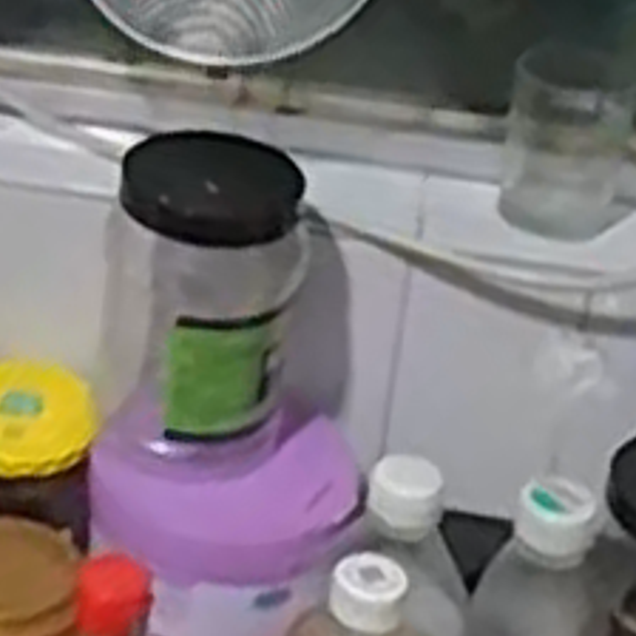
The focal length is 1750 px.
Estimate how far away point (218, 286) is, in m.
0.80
